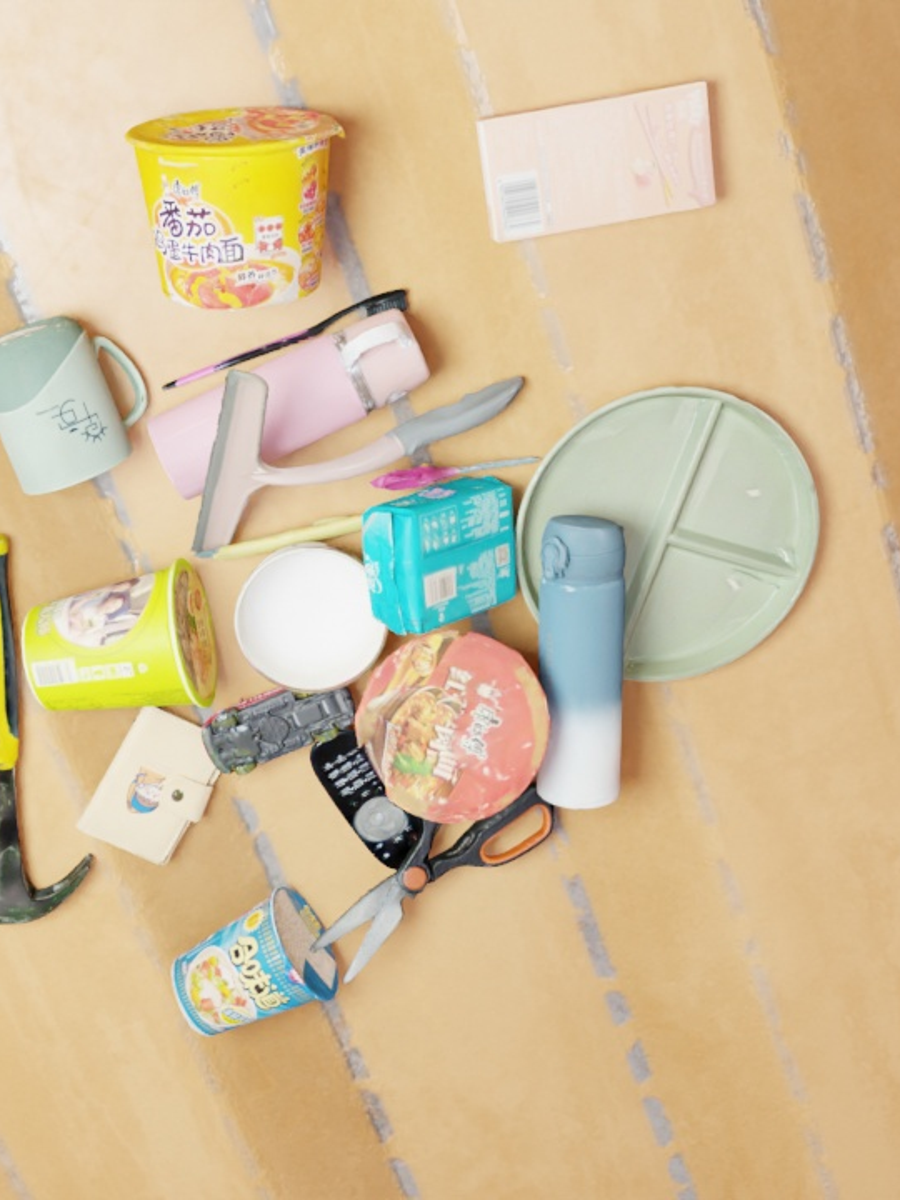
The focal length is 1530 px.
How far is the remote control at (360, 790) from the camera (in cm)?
121.5
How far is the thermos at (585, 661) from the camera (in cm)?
113.2
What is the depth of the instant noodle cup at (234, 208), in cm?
101.6
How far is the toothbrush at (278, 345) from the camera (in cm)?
110.2
